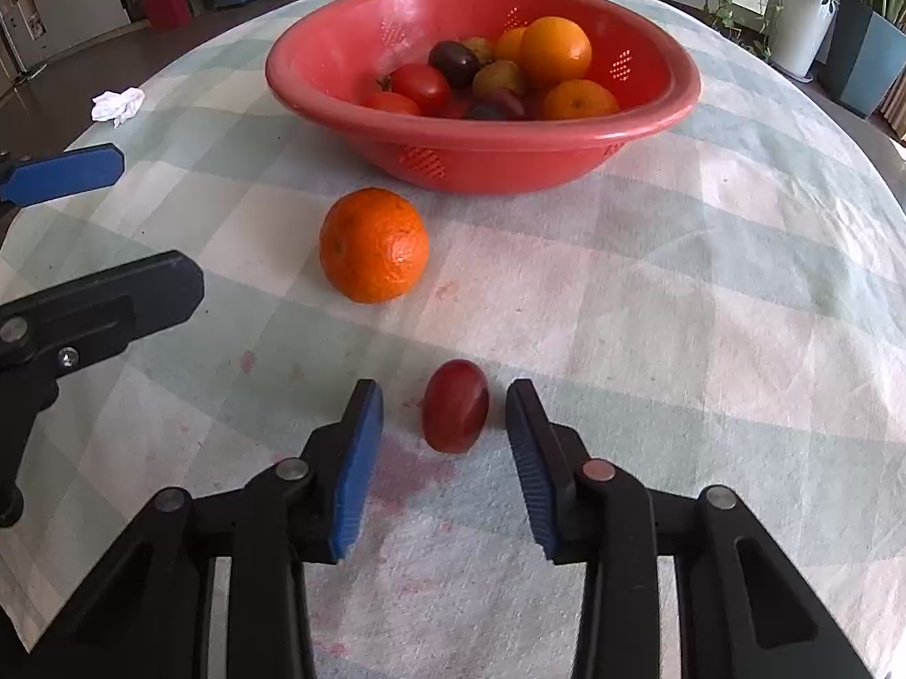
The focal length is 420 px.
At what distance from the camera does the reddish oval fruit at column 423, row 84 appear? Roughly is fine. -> approx. 8 inches
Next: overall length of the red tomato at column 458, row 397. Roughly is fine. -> approx. 1 inch
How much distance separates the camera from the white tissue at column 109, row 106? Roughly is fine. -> approx. 9 inches
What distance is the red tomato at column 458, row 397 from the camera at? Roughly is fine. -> approx. 5 inches
